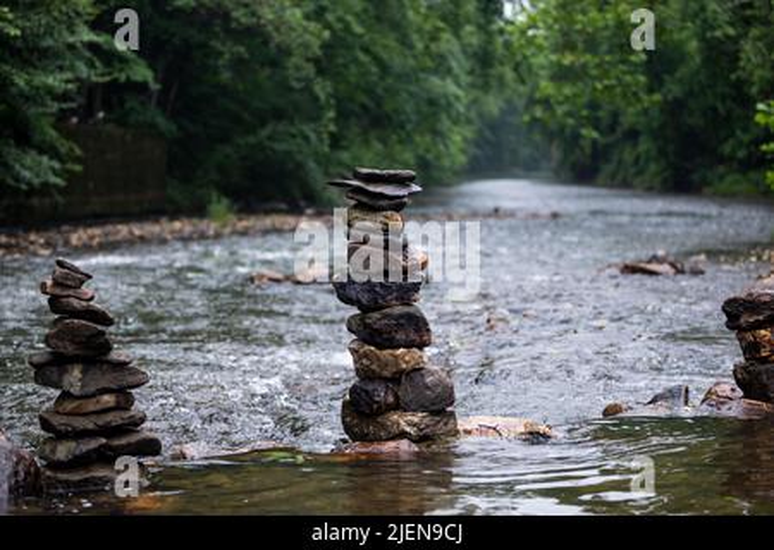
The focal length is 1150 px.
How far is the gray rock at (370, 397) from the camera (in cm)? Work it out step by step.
Edge pixels: (347, 397), (398, 397)
Actual size ≈ 35.6 cm
Apparent size = 398 − 347 = 51 px
Distance from the camera = focal length × actual size ÷ apparent size = 1150 × 35.6 ÷ 51 = 802.7 cm
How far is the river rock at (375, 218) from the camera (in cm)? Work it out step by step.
Edge pixels: (348, 220), (402, 220)
Actual size ≈ 39.7 cm
Apparent size = 402 − 348 = 54 px
Distance from the camera = focal length × actual size ÷ apparent size = 1150 × 39.7 ÷ 54 = 845.5 cm
